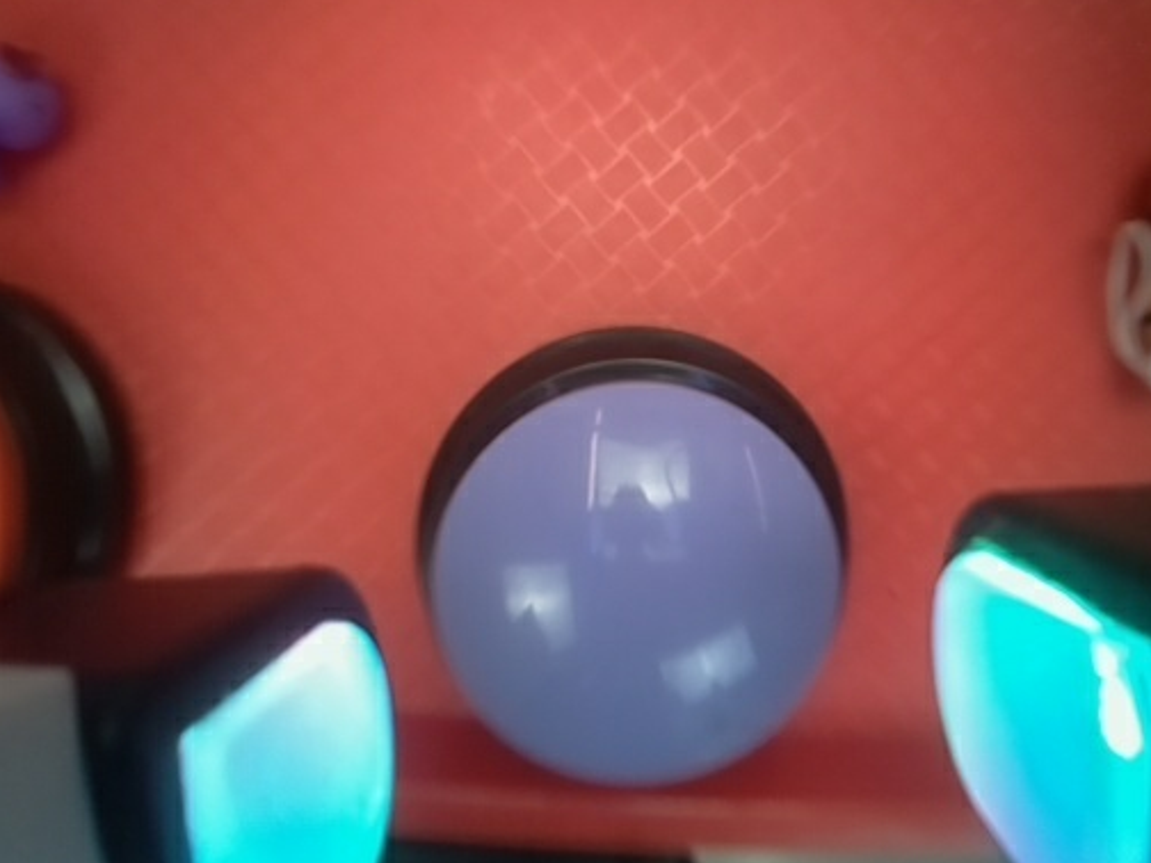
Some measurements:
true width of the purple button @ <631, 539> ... 7.3cm
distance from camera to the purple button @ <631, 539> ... 12.4cm
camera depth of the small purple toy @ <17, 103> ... 13.8cm
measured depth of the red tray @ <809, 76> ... 16.1cm
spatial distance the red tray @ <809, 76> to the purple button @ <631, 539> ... 10.4cm
